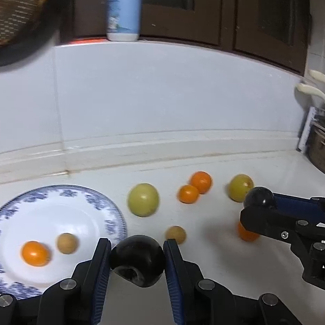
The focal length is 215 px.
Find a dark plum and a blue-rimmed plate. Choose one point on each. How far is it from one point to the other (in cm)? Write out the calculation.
Dark plum: at (137, 260), depth ≈ 10.7 cm
Blue-rimmed plate: at (112, 204), depth ≈ 32.5 cm
Difference across the image ≈ 4.0 cm
Depth difference = 32.5 − 10.7 = 21.8 cm
Straight-line distance = √(difference across the image² + depth difference²) = √(4.0² + 21.8²) = 22.2 cm
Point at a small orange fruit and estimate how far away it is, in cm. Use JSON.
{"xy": [35, 253], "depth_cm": 23.1}
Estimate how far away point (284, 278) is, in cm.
22.7
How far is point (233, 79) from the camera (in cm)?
39.9
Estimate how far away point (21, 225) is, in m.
0.292
